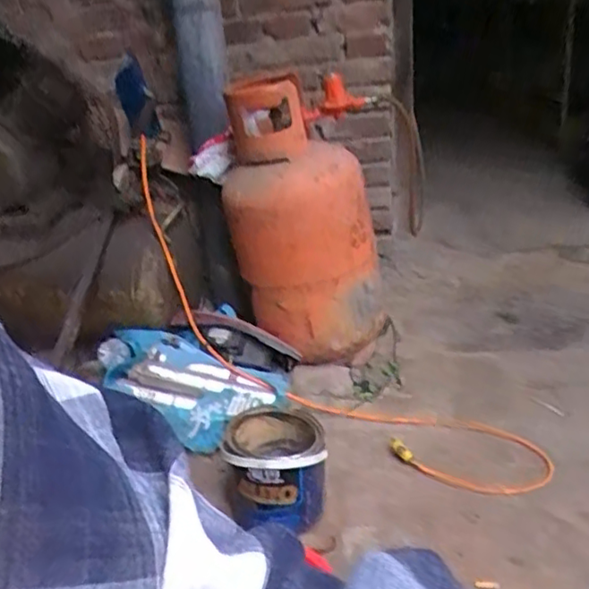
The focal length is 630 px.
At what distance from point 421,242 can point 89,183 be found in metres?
0.878

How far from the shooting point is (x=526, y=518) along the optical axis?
101.1cm

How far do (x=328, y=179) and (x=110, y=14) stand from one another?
703mm

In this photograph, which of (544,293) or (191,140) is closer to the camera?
(191,140)

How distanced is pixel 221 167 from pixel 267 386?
451 mm

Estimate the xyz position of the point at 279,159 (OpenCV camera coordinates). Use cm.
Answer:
(-2.8, -25.4, 118.4)

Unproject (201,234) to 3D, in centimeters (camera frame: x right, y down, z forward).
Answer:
(-22.2, -14.5, 150.4)

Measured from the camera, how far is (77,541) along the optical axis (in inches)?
8.71

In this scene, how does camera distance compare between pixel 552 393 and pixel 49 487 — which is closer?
pixel 49 487

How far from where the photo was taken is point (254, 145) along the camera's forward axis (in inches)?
47.37

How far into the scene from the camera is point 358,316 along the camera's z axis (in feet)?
4.471

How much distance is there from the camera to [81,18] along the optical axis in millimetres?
1466

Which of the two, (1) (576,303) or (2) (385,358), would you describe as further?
(1) (576,303)

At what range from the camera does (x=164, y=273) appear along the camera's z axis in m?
1.298

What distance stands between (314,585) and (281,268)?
0.991 m

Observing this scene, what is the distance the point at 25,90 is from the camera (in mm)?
1250

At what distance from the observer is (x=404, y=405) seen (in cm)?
129.6

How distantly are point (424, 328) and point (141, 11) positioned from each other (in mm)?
995

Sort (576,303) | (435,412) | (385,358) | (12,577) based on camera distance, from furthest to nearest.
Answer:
(576,303) > (385,358) > (435,412) > (12,577)

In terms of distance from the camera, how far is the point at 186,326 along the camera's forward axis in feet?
4.226

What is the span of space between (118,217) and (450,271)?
2.953ft

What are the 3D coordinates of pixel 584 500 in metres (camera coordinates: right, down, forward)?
(0.471, 0.334, 1.018)

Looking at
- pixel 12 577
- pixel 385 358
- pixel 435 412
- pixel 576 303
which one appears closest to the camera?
pixel 12 577
